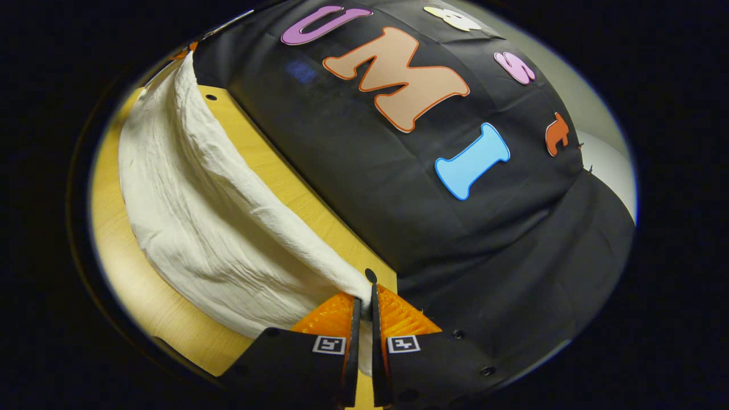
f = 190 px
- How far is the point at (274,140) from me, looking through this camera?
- About 543 millimetres.
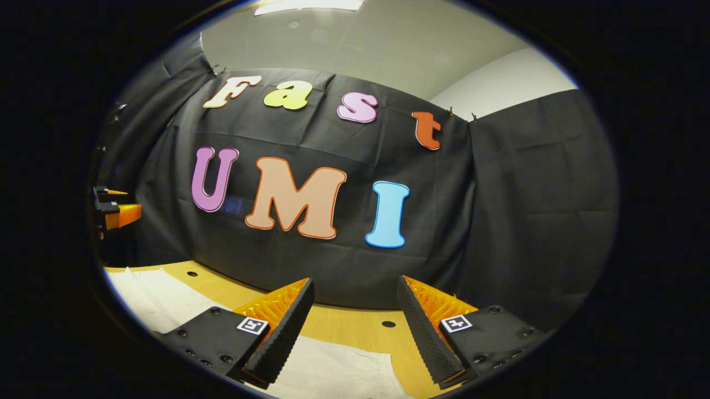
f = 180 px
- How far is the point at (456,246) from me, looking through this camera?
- About 753 millimetres.
